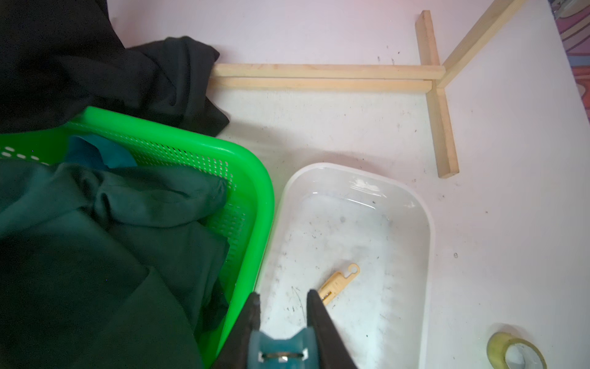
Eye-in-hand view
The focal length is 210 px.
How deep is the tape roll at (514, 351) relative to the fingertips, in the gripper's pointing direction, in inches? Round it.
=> 3 inches
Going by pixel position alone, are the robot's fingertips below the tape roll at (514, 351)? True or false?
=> False
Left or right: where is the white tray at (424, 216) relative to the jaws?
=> Right
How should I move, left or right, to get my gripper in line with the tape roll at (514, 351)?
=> Right
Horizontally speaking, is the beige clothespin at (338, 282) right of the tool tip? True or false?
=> True
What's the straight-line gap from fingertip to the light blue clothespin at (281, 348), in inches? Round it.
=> 1 inch
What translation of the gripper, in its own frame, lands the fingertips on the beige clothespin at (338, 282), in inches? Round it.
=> Right 3 inches, down 5 inches, forward 5 inches
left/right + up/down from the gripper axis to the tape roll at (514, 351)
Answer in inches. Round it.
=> Right 10 inches, down 7 inches
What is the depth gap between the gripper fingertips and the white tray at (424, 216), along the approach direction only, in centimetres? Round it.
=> 13 centimetres
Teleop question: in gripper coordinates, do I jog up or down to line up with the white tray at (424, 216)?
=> Down
